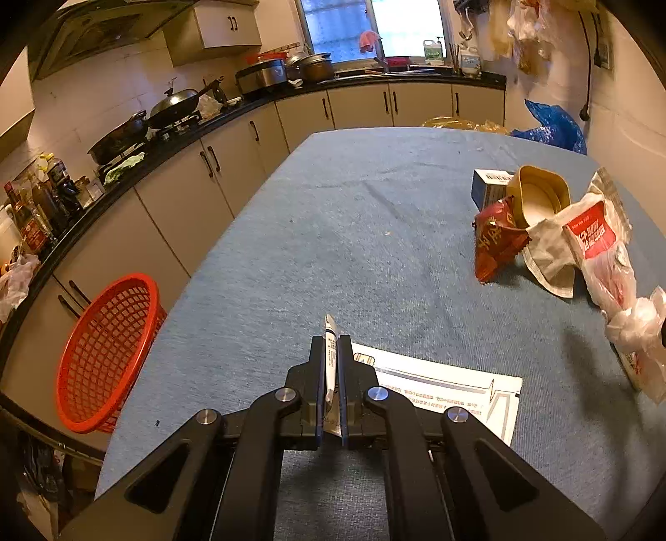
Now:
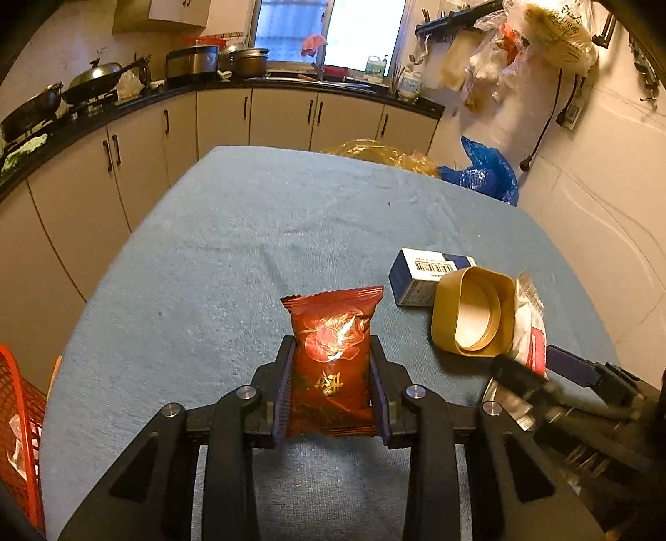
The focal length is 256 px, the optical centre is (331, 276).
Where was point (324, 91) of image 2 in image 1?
[393, 82]
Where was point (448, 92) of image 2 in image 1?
[504, 61]
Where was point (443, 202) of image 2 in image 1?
[508, 149]
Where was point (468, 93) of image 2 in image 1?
[519, 57]
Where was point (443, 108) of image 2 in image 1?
[505, 78]
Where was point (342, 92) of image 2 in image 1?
[410, 79]
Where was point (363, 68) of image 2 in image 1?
[422, 53]
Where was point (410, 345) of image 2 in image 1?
hidden
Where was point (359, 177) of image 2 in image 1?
[433, 138]
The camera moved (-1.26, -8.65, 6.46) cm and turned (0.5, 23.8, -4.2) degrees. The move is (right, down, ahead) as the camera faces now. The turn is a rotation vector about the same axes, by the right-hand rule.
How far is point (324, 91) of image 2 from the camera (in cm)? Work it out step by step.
Match in image 1: (393, 82)
Lens distortion: too large to triangulate
Depth: about 111.2 cm
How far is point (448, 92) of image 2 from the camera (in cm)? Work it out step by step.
Match in image 1: (504, 61)
Lens distortion: too large to triangulate
Depth: about 104.8 cm
